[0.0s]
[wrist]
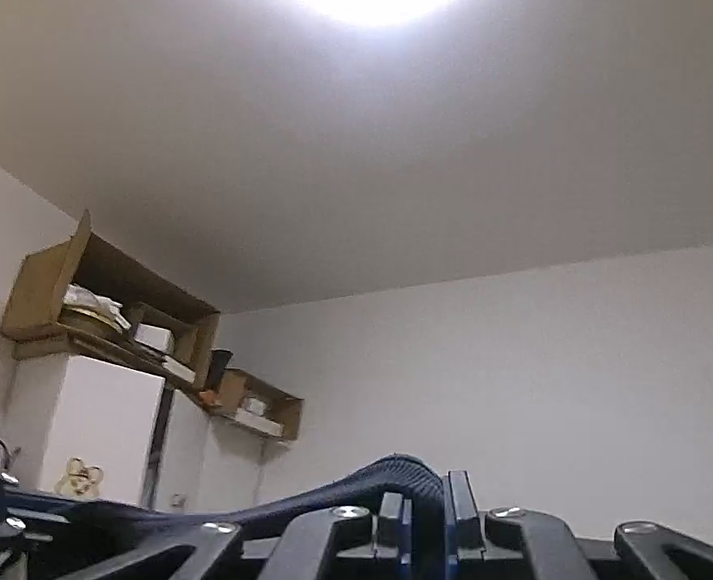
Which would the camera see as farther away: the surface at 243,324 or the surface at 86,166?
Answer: the surface at 243,324
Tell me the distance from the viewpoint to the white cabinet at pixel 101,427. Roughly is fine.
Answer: 2.0 meters
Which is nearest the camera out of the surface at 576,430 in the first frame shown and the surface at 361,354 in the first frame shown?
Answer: the surface at 576,430 in the first frame shown
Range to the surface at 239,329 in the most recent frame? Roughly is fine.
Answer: 3.2 meters
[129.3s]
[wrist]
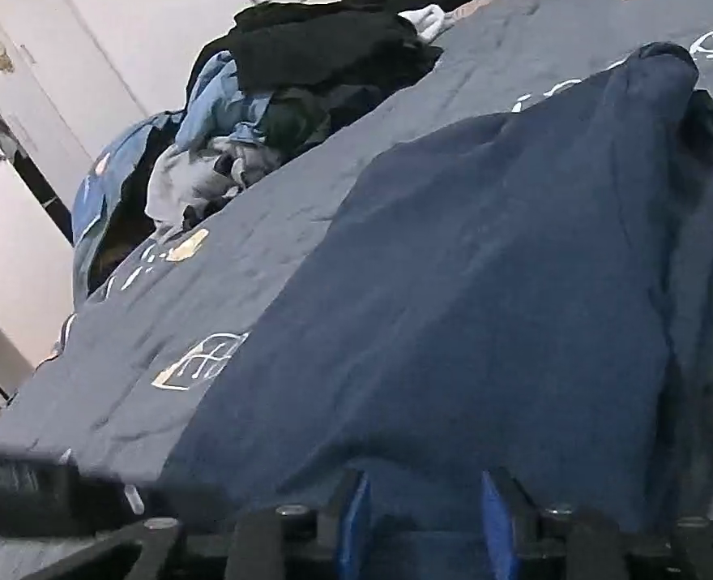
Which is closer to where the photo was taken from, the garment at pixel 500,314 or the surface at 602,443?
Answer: the surface at 602,443
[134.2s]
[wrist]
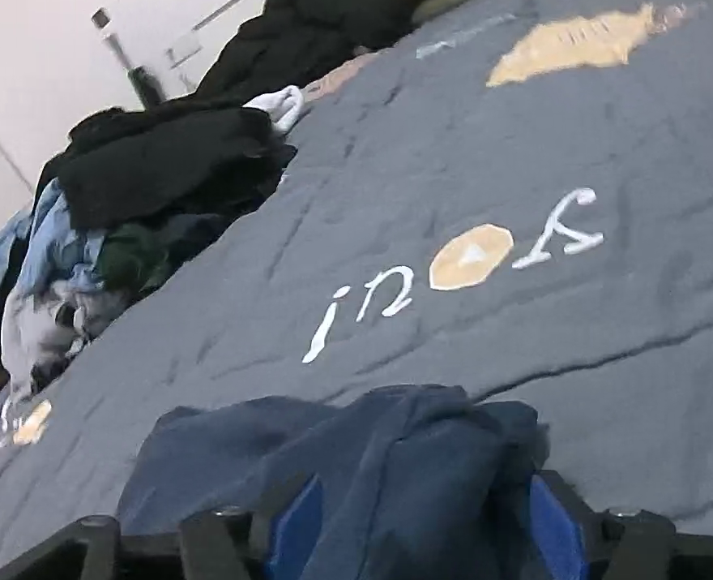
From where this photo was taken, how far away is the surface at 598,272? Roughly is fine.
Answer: 0.3 meters
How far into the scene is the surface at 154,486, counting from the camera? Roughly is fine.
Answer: 0.3 meters
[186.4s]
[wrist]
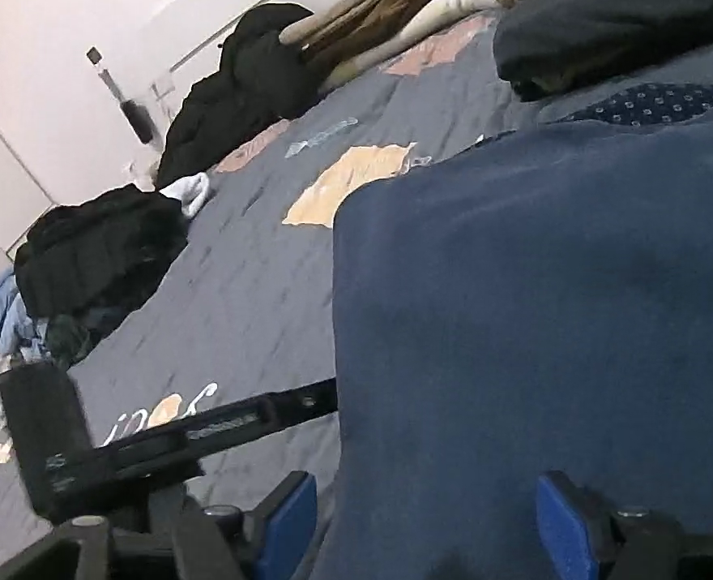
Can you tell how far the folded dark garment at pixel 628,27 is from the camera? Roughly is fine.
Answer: 0.4 meters
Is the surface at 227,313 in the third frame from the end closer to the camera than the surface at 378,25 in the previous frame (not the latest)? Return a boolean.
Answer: true
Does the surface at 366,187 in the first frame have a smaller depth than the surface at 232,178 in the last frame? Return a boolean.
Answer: false
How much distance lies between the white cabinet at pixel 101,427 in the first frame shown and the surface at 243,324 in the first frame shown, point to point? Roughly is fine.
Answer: 1.3 meters
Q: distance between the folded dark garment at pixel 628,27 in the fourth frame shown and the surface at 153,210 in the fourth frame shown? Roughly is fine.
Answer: 1.0 meters
